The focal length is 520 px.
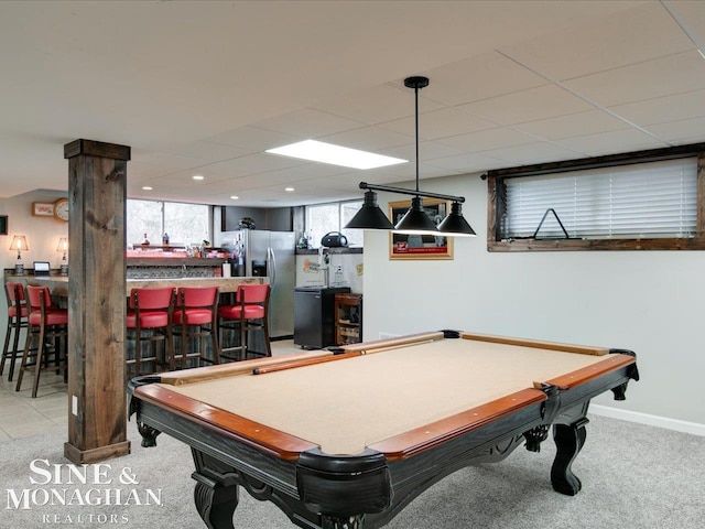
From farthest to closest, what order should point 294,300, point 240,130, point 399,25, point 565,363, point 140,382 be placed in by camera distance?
point 294,300 > point 240,130 > point 565,363 > point 140,382 > point 399,25

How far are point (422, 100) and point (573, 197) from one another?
2.55 m

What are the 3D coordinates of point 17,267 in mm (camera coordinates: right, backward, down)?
(-4320, -6688, 35)

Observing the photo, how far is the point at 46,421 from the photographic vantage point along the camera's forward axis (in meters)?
4.26

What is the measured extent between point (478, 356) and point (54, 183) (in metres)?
4.54

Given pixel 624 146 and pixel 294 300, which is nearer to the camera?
pixel 624 146

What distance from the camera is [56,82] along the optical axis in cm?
222

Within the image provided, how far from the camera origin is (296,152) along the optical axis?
14.1 feet

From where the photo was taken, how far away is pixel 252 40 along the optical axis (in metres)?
1.79

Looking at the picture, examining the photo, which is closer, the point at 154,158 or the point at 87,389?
the point at 87,389

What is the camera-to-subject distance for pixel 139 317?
16.1ft

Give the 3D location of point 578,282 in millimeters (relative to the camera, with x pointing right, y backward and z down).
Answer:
(2042, -4684, 164)

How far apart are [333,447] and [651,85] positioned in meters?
2.39

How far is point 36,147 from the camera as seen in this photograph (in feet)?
11.6

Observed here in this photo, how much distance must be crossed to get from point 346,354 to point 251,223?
5.56m

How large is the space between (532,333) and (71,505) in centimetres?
394

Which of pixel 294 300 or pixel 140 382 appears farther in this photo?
pixel 294 300

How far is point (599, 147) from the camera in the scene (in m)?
4.09

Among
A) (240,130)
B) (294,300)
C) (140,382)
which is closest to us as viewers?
(140,382)

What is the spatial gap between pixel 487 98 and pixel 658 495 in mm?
2485

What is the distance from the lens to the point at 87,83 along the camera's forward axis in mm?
2236

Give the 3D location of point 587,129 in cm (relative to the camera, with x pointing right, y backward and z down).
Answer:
(160, -353, -92)

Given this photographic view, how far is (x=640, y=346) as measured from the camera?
14.3 ft
